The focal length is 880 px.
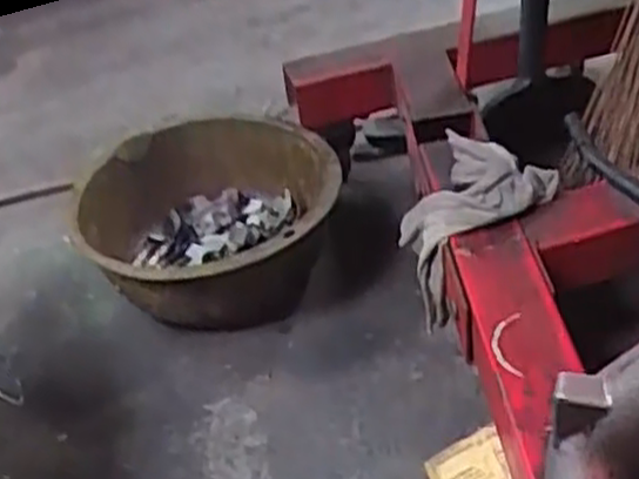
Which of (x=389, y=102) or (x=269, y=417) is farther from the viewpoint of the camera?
(x=389, y=102)

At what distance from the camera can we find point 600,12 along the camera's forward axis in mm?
1186

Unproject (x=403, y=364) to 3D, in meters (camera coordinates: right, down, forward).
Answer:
(0.094, 0.141, 0.990)

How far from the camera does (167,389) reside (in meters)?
1.024

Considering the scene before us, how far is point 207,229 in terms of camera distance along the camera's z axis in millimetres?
1187

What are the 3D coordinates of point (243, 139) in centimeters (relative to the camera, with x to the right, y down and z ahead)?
(-10.5, -14.0, 123.5)

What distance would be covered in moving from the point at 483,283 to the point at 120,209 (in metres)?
0.562

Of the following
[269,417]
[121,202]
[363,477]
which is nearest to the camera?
[363,477]

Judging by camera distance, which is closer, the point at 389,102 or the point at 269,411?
the point at 269,411

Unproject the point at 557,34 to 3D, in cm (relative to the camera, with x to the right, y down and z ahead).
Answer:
(32.6, -28.1, 120.1)

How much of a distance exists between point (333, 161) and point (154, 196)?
0.261m

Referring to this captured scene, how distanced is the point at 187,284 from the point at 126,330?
0.492ft

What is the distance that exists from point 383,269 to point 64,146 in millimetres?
521

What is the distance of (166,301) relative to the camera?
103.1 cm

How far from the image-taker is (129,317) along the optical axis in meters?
1.124

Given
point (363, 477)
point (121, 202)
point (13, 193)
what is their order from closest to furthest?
point (363, 477) < point (121, 202) < point (13, 193)

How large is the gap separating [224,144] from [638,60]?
569 mm

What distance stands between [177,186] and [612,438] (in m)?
1.008

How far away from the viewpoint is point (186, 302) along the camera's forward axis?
103.1cm

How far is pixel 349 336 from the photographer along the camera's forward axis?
105.9cm

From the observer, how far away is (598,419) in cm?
26.8

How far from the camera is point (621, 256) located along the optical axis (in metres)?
0.847

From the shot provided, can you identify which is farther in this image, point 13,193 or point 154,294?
point 13,193
